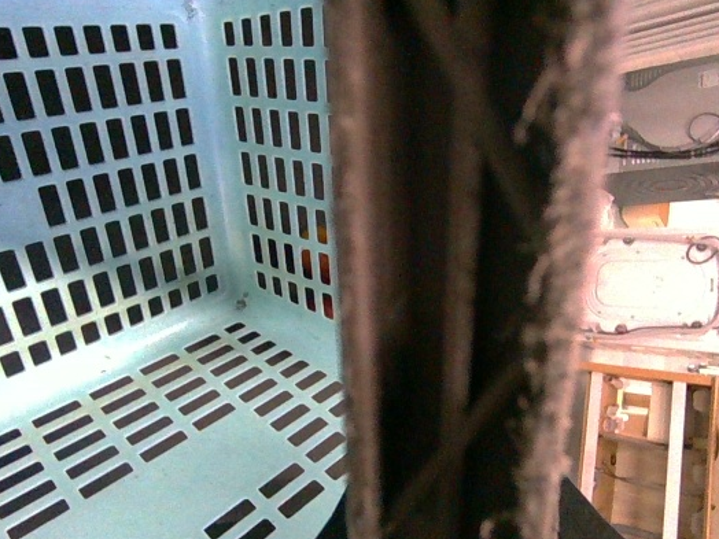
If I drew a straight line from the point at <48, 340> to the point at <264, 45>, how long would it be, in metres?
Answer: 0.203 metres
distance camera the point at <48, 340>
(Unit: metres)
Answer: 0.314 metres
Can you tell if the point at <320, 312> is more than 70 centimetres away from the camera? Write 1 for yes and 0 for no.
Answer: 0
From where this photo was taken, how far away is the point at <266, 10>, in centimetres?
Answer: 28.9 centimetres
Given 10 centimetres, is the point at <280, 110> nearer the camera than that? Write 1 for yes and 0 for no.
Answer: 0
